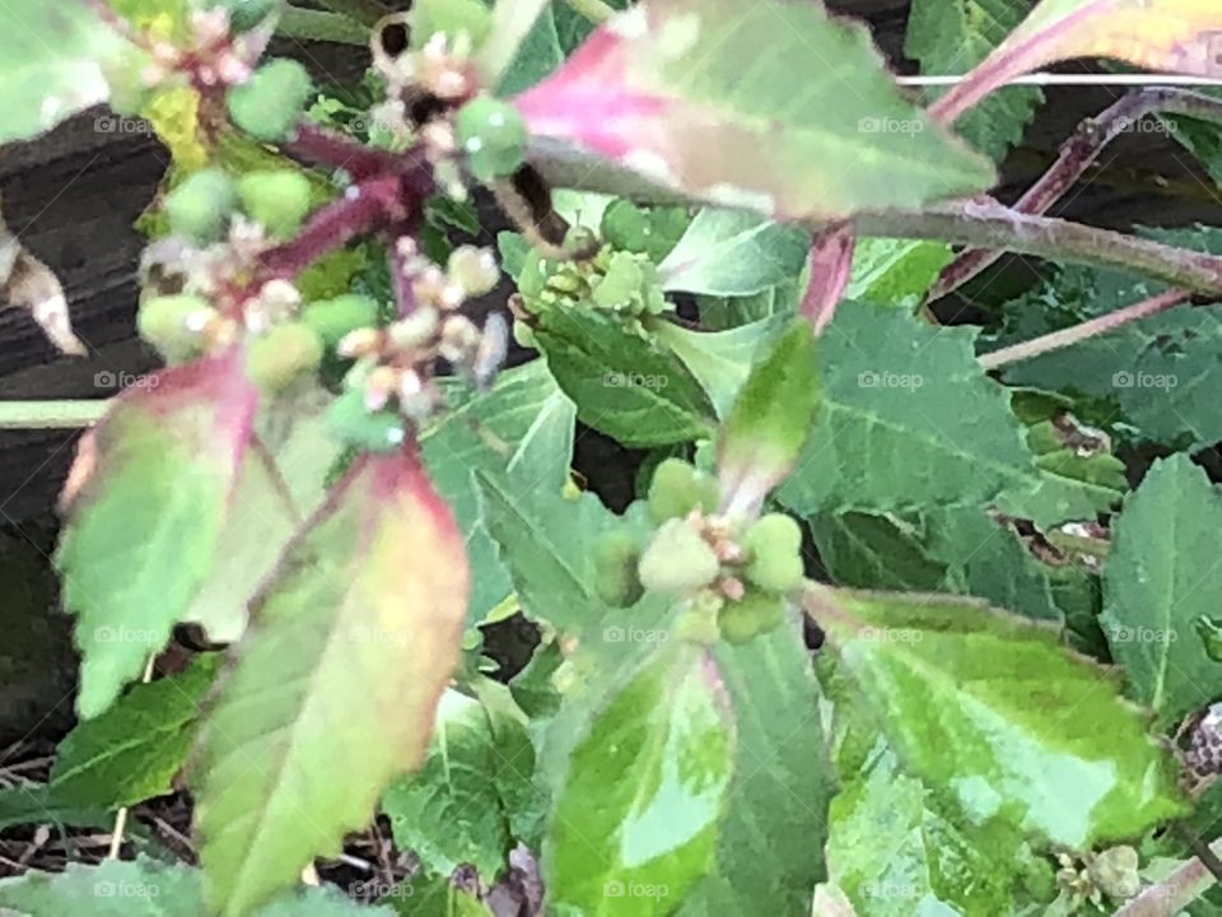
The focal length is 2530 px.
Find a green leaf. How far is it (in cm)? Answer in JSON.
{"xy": [1001, 716], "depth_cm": 16.4}
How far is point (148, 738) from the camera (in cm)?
23.1
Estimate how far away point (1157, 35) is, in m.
0.16
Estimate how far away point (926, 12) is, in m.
0.24
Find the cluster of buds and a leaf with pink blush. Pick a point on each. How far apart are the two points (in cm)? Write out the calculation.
Cluster of buds: pixel (428, 334), depth ≈ 14.3 cm
Leaf with pink blush: pixel (150, 515), depth ≈ 14.6 cm
Gap in the image plane ≈ 1.9 cm
Depth gap = 14.6 - 14.3 = 0.3 cm
Total distance = √(gap in the image plane² + depth gap²) = √(1.9² + 0.3²) = 1.9 cm
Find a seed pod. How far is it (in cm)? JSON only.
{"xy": [491, 138], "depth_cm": 14.2}
